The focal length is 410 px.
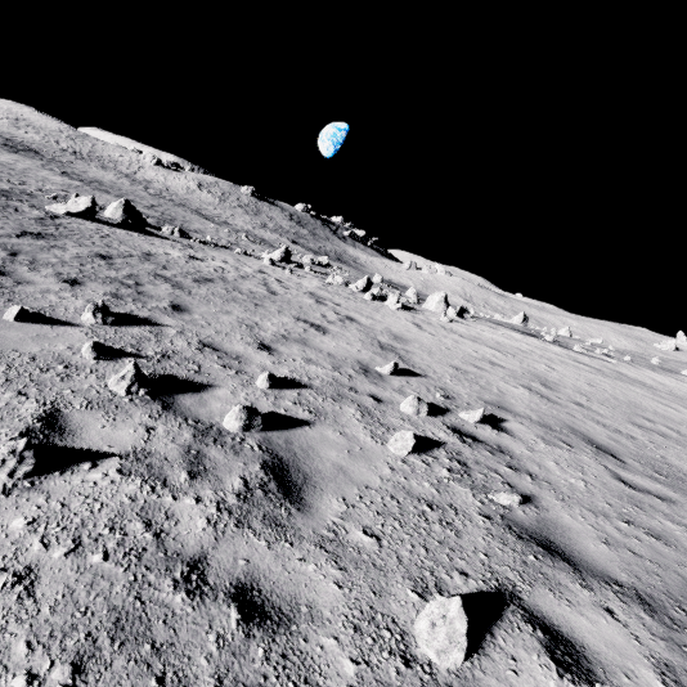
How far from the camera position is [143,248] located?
1586 cm

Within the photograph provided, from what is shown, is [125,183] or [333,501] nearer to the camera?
[333,501]

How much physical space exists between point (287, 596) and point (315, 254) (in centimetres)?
6736

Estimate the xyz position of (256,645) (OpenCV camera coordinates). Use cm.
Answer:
(-45, 157, 222)

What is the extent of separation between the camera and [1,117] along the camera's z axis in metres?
80.0

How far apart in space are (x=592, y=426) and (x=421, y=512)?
6062mm

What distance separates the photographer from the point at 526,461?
219 inches

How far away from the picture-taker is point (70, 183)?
3714 cm

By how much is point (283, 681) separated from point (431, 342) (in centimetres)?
1070

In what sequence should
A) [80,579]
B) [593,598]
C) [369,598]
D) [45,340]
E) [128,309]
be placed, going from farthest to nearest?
1. [128,309]
2. [45,340]
3. [593,598]
4. [369,598]
5. [80,579]

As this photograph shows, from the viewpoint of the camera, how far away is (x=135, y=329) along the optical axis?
6.50 m

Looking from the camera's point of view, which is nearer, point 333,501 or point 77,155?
point 333,501

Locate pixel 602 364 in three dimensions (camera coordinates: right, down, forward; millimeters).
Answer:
(10422, 854, 16021)

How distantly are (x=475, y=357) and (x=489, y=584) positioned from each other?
9242 millimetres

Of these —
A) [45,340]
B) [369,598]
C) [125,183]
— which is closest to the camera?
[369,598]

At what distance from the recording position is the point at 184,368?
5.53 meters

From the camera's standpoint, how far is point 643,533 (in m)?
4.46

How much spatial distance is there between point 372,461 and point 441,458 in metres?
1.02

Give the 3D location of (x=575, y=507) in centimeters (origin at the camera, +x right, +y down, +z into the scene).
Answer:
(267, 188, 463)

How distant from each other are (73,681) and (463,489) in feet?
11.4

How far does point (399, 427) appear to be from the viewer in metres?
5.50

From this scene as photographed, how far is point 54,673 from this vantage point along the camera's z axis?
188 cm

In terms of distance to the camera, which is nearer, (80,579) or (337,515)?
(80,579)
